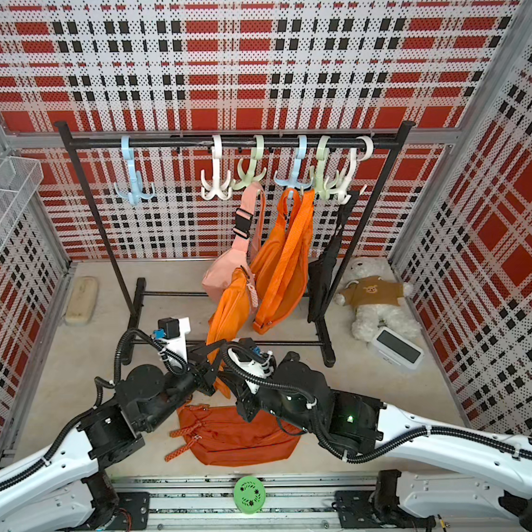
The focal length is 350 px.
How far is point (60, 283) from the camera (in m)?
1.239
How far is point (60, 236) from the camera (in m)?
1.188
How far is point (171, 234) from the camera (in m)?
1.216
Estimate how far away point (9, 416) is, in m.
0.937
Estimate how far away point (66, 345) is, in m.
1.041
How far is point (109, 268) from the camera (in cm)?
89.9
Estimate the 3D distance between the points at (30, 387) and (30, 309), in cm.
24.0
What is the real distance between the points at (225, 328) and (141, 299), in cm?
51.7
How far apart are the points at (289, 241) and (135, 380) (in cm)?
47.0
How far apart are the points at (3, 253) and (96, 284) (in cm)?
28.6
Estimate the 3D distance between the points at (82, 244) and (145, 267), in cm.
22.9
